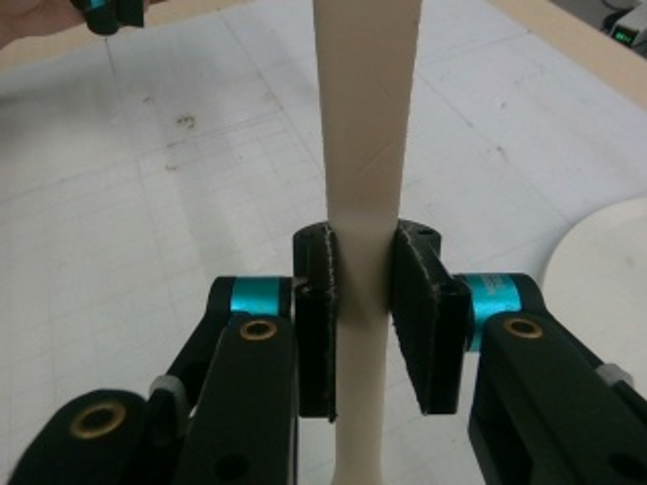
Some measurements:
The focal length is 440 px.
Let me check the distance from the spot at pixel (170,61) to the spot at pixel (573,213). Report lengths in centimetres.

37.7 centimetres

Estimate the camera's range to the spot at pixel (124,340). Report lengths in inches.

10.0 inches

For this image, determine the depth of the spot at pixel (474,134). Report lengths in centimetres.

34.2 centimetres

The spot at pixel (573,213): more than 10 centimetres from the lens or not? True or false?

True

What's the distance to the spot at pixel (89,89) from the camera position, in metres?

0.407 metres

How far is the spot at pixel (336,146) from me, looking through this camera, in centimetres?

8.5 centimetres

